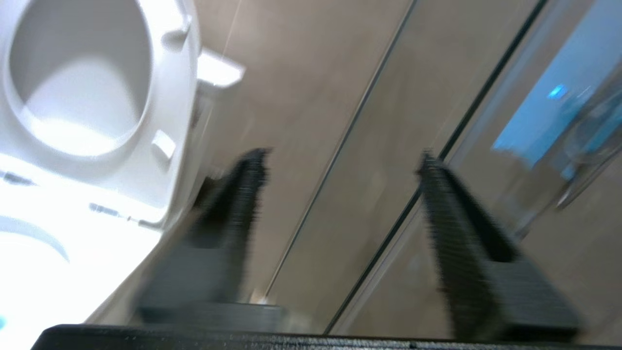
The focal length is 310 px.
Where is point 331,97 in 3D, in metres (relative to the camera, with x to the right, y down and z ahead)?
(0.049, -0.202, 0.815)

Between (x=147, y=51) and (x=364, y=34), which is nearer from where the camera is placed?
(x=147, y=51)

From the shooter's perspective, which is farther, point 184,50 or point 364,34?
point 364,34

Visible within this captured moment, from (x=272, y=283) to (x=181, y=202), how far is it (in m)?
0.534

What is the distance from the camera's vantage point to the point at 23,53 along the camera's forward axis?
516mm

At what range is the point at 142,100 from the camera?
0.566 metres

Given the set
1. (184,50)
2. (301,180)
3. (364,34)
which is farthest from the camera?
(301,180)

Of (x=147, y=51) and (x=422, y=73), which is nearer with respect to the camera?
(x=147, y=51)

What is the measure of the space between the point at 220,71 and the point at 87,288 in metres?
0.425

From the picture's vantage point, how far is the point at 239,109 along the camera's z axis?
0.830m

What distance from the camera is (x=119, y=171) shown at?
1.923ft

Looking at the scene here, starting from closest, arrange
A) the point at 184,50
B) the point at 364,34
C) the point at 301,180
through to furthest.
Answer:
the point at 184,50 → the point at 364,34 → the point at 301,180

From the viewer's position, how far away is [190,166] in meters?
0.596

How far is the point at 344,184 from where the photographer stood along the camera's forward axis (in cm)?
89.7

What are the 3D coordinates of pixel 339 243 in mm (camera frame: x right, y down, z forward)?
(84, 209, 970)

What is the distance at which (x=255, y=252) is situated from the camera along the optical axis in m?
1.012

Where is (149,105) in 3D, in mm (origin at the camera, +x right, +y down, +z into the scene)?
(-282, -121, 541)

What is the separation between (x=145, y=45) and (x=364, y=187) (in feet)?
2.038

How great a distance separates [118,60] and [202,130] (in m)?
0.182

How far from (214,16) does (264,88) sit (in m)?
0.201

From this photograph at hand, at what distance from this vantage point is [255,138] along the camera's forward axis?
2.815 ft

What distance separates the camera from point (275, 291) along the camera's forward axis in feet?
3.448
